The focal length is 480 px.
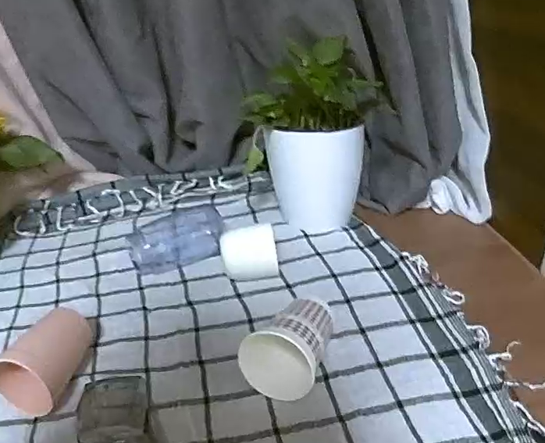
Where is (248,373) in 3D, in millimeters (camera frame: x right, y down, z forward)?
(-21, 140, 427)

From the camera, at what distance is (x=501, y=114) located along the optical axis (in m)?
0.648

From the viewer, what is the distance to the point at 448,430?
375 millimetres

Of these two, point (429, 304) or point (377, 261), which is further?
point (377, 261)

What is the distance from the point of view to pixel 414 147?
0.698 m

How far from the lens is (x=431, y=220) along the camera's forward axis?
2.410 ft

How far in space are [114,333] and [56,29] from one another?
18.38 inches

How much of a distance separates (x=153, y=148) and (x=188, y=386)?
473 millimetres

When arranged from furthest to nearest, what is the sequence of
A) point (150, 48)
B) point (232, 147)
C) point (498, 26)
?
1. point (232, 147)
2. point (150, 48)
3. point (498, 26)

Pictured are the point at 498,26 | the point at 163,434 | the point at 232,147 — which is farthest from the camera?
the point at 232,147

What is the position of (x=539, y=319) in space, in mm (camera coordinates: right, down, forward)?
(326, 96, 514)

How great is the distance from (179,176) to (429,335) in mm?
507

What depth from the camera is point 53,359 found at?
1.357 ft

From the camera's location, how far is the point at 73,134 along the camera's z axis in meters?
0.800

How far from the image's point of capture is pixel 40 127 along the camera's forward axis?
760 millimetres

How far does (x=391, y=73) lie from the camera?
662 millimetres

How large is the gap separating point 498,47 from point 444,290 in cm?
36.9

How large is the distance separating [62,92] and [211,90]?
25.8 centimetres

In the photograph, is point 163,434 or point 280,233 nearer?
point 163,434

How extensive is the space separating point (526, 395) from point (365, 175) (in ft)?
1.440

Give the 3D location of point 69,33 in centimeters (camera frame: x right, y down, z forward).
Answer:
(-28.5, -30.0, 64.2)

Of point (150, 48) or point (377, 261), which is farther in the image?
point (150, 48)

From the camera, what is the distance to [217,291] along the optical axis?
58.0 cm
